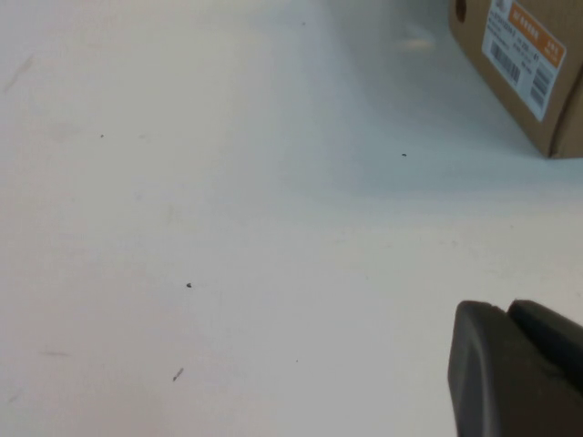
Prompt: Say the depth of pixel (250, 320). Report lengths in m. Reply in plain English.
Response: From where the picture was taken, pixel (250, 320) is about 0.263 metres away.

Prompt: Who's farther from the camera here, pixel (302, 242) or pixel (371, 407)? Reply in plain English.
Response: Comparing pixel (371, 407) and pixel (302, 242), the more distant object is pixel (302, 242).

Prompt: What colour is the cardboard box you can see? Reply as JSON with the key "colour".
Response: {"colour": "brown"}

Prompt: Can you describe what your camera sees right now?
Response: I see a mostly empty, pale surface with a few small dark specks and scuffs on it. Part of a cardboard box with a printed label is at the top right. A dark part of what is probably my gripper shows in the bottom right corner.

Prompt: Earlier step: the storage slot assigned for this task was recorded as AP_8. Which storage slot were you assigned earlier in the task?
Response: AP_8

Prompt: How far back from the lens is the point at (524, 68)? Report lengths in m. Reply in plain English.
Response: The point at (524, 68) is at a depth of 0.366 metres.

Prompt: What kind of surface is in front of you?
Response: A pale, smooth, slightly marked surface

Prompt: Any idea how far pixel (250, 320) is from the point at (524, 68)? Report lengths in m. Reply in plain English.
Response: The actual distance between pixel (250, 320) and the point at (524, 68) is close to 0.250 metres.

